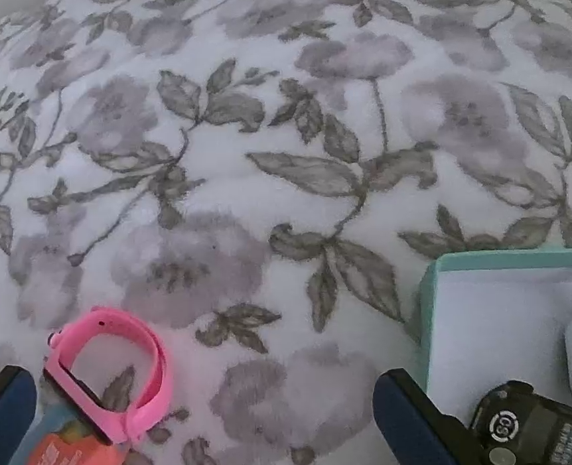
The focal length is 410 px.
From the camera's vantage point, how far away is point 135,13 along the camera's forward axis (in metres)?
0.29

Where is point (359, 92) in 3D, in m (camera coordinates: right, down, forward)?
(0.043, -0.077, 0.216)

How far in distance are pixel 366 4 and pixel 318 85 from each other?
92mm

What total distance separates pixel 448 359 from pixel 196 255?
0.12 metres

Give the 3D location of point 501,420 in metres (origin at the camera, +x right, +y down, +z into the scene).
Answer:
(0.084, 0.066, 0.125)

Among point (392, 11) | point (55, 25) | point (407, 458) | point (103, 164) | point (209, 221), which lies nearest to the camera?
point (407, 458)

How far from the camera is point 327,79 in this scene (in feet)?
0.73

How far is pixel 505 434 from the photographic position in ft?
0.40

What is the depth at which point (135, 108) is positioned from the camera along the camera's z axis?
23.4 cm

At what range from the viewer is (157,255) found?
189 millimetres

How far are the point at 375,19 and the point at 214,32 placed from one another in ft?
0.36

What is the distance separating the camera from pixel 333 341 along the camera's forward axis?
164 mm

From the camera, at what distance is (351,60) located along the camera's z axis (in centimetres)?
22.8

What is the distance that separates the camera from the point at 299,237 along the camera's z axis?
0.605 ft

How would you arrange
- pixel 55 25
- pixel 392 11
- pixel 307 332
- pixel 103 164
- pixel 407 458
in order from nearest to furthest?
pixel 407 458, pixel 307 332, pixel 103 164, pixel 392 11, pixel 55 25

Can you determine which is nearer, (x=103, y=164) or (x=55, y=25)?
(x=103, y=164)

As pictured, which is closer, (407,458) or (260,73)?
(407,458)

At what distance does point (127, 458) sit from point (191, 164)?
0.15 m

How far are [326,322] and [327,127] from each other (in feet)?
0.33

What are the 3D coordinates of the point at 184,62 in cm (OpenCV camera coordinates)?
(-6.3, -11.2, 24.7)

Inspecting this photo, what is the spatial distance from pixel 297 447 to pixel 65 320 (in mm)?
128

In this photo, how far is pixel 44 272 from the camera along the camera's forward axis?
19.3 cm
